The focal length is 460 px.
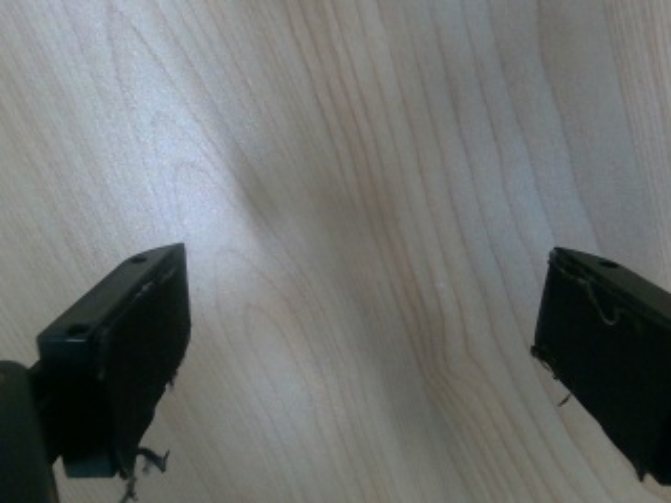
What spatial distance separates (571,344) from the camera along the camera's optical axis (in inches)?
3.58

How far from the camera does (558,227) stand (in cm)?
14.9

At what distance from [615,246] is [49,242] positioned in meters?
0.183

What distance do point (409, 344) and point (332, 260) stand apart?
4.1 centimetres

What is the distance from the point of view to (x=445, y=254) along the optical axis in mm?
150

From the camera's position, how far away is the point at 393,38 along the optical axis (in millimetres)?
131

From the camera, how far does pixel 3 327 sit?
14.9 cm

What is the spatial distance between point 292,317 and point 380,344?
32mm

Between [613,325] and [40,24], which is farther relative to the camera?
[40,24]

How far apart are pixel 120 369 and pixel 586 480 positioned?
18.4cm

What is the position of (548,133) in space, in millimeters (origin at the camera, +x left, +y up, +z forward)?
(-64, 36, 140)

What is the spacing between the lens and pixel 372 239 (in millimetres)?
147

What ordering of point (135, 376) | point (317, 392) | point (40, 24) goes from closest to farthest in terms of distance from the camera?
point (135, 376) → point (40, 24) → point (317, 392)

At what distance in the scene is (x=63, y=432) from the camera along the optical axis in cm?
6.5

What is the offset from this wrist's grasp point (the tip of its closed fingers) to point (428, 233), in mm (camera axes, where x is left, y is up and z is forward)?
(-25, 12, 35)

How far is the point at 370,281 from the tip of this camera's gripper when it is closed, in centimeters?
3.9

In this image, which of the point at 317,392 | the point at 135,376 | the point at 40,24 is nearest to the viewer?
the point at 135,376

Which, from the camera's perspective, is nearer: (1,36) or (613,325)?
(613,325)

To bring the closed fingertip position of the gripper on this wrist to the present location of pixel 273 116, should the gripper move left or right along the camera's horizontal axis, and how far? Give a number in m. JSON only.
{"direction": "left", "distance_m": 0.023}

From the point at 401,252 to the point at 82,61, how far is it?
11.1 cm

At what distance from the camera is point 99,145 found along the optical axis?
134 millimetres

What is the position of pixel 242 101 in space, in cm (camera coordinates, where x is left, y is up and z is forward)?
(2.8, 4.4, 13.3)

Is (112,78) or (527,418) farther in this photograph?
(527,418)

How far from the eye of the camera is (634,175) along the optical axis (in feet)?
0.476

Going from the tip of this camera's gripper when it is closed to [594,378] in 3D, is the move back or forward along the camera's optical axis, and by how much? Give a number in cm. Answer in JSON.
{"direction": "back", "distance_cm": 2.8}

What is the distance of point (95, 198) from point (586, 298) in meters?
0.134

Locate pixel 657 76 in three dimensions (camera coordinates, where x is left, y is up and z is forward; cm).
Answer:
(-9.5, 5.2, 13.7)
